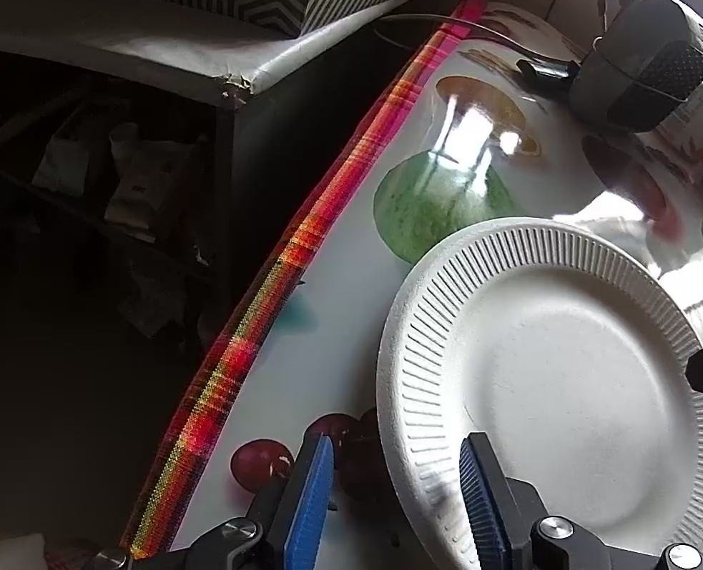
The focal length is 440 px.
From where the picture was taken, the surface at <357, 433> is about 133 millimeters away.
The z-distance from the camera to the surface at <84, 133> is 470 millimeters.
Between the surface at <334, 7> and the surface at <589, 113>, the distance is 210 millimeters.
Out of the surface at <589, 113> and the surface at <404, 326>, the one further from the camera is the surface at <589, 113>.
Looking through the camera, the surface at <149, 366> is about 687 millimeters away.
